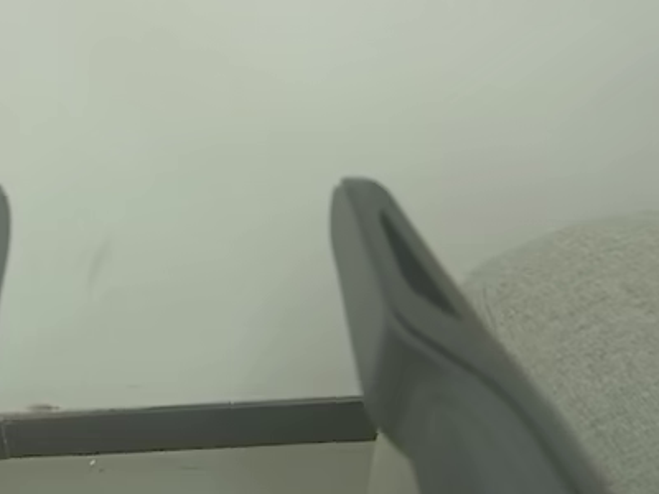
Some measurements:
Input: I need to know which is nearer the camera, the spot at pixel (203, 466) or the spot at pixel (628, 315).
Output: the spot at pixel (628, 315)
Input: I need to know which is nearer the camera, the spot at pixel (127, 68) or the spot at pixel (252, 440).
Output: the spot at pixel (127, 68)
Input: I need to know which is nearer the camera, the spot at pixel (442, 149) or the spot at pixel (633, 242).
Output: the spot at pixel (633, 242)
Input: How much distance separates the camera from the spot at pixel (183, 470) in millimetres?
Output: 734 millimeters
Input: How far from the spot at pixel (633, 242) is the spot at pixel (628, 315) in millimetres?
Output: 56 millimeters
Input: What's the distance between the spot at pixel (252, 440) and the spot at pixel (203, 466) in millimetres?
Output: 52 millimeters
